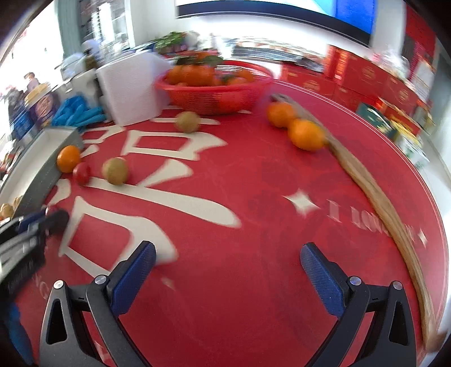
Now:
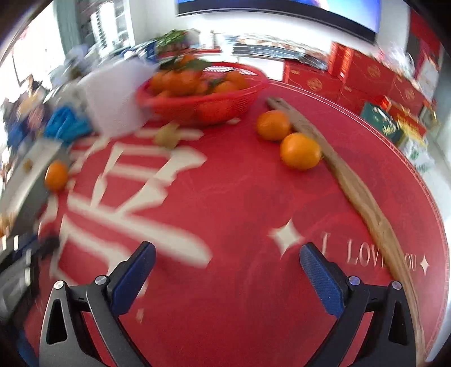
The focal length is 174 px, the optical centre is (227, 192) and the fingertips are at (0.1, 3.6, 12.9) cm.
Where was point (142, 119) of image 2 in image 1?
[158, 108]
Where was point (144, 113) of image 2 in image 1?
[161, 103]
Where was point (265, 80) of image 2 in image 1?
[272, 77]
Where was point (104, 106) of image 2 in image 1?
[121, 94]
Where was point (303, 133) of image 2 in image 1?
[308, 120]
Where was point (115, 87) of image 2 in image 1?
[133, 77]
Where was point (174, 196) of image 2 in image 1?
[196, 172]
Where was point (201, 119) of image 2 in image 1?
[217, 107]
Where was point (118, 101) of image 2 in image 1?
[136, 90]
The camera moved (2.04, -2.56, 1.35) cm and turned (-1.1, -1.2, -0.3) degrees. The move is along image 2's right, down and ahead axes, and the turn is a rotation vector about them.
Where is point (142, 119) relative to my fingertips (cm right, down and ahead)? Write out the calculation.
Match in image 1: (158, 108)
Lens distortion: too large to triangulate
Estimated depth ≈ 20.1 cm
Right of the camera ≈ -11.5 cm
Down from the camera ≈ -9.9 cm
From the fingertips = (right, down, depth) - fingertips = (-11.5, -9.9, 20.1) - (0.1, 3.6, 12.9) = (-11.6, -13.5, 7.2) cm
Between the fingers? no
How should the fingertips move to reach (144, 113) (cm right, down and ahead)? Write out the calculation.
Match in image 1: (161, 103)
Lens distortion: too large to triangulate
Estimated depth ≈ 20.2 cm
Right of the camera ≈ -11.4 cm
Down from the camera ≈ -10.9 cm
From the fingertips = (right, down, depth) - fingertips = (-11.4, -10.9, 20.2) - (0.1, 3.6, 12.9) = (-11.5, -14.5, 7.3) cm
Between the fingers? no
